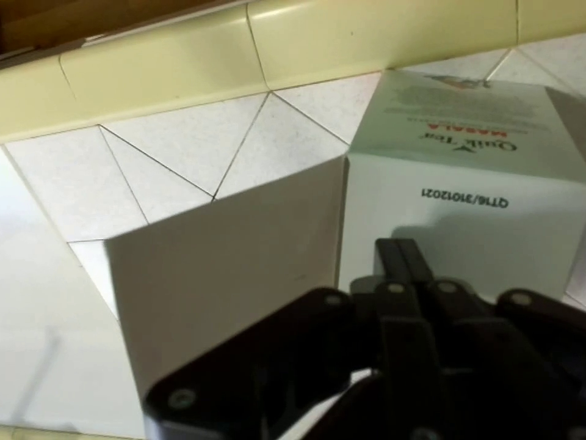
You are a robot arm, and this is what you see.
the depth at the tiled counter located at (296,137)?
32.3 cm
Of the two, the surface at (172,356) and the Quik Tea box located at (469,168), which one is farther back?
the Quik Tea box located at (469,168)
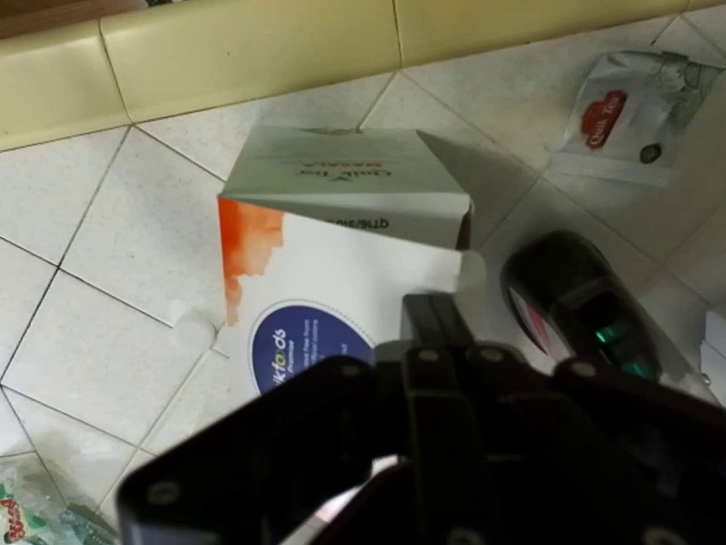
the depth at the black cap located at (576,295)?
29.5 cm
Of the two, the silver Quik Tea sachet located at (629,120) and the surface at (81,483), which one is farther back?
the surface at (81,483)
